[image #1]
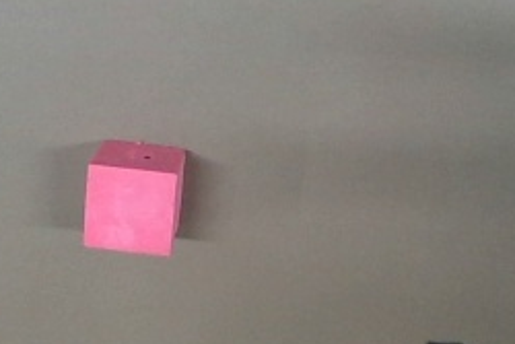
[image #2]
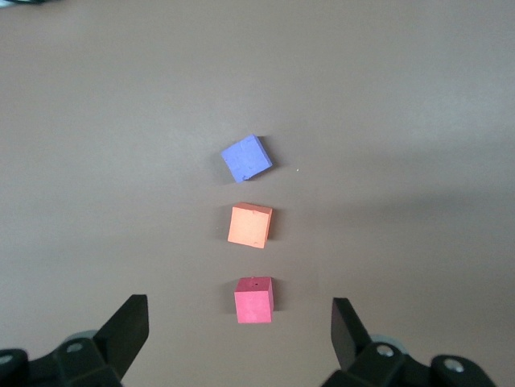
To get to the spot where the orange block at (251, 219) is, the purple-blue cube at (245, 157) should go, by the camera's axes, 0.9 cm right, 10.1 cm down and 1.9 cm forward.
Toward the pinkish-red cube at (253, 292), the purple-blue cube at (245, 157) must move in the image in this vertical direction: down.
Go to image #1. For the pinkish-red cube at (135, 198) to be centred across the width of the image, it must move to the right.
